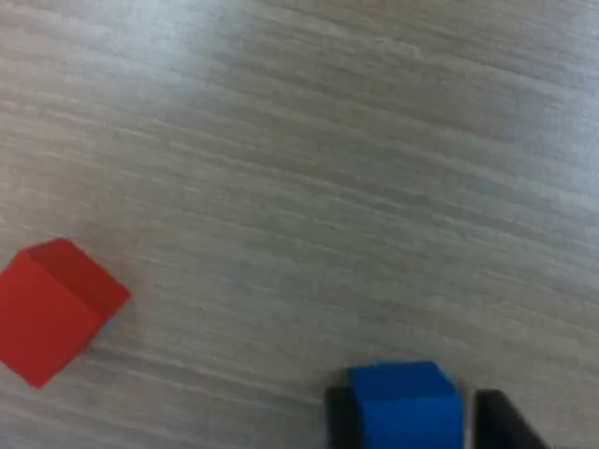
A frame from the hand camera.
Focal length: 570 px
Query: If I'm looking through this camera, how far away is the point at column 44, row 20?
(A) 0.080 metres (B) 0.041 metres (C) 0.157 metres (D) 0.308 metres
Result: C
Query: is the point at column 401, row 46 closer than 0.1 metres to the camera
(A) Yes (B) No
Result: B
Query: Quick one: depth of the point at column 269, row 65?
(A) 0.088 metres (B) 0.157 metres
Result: B
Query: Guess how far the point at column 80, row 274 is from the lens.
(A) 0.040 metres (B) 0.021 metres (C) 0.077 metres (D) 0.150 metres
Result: D
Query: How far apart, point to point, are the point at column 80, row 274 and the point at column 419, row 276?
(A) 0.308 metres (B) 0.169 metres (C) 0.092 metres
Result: C
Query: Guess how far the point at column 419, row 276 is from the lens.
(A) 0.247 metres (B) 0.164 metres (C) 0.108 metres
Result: B
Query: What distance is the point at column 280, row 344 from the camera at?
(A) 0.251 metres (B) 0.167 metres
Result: B
